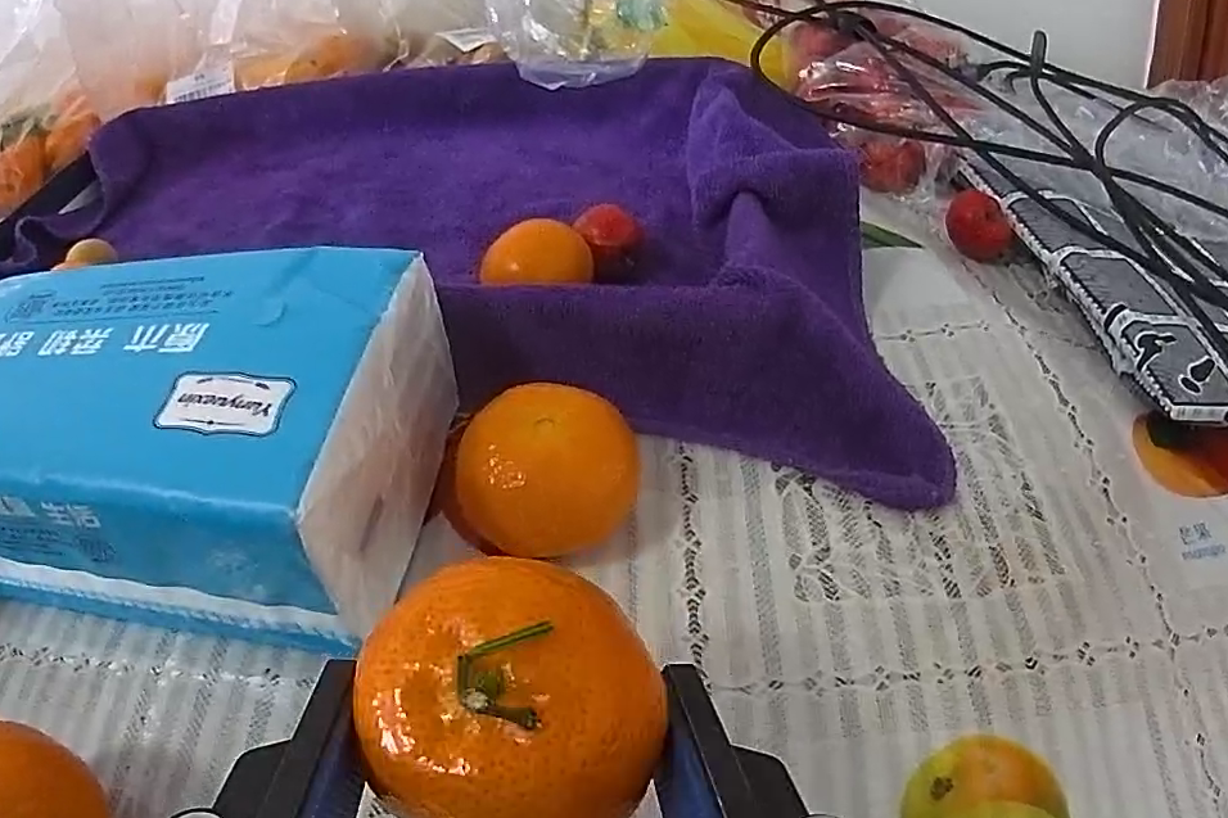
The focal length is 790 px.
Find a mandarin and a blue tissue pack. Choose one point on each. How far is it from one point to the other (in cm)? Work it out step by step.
Mandarin: pixel (506, 688), depth ≈ 9.3 cm
Blue tissue pack: pixel (213, 446), depth ≈ 14.0 cm
Difference across the image ≈ 6.3 cm
Depth difference = 14.0 - 9.3 = 4.7 cm
Total distance = sqrt(difference across the image^2 + depth difference^2) = sqrt(6.3^2 + 4.7^2) = 7.9 cm
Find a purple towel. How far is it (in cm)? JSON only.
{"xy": [735, 342], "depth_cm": 18.6}
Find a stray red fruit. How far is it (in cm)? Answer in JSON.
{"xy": [978, 225], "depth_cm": 25.2}
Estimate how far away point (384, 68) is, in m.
0.373
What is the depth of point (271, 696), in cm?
16.7
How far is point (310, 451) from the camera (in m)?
0.138
